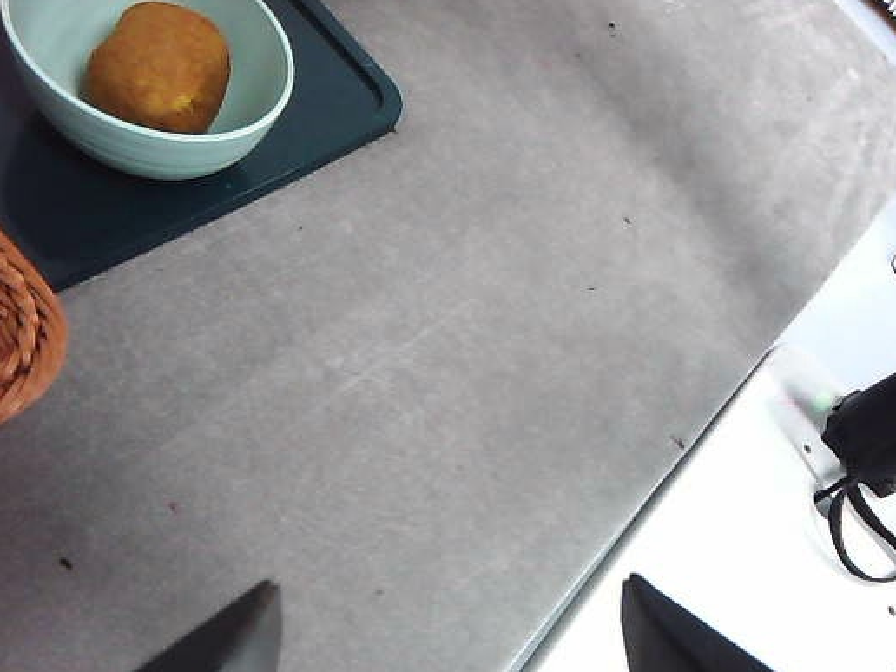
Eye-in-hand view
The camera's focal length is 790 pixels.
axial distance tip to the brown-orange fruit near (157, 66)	27.6 cm
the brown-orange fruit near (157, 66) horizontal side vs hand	left
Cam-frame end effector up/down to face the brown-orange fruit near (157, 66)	up
